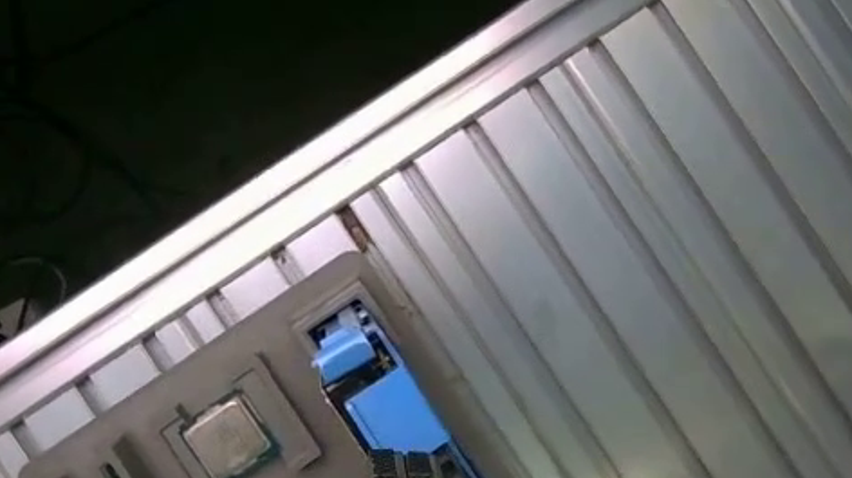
Planning a pinch grasp: is the processor chip at pixel 226,437 narrower than the 5 cm finger gap? Format: JSON
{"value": true}

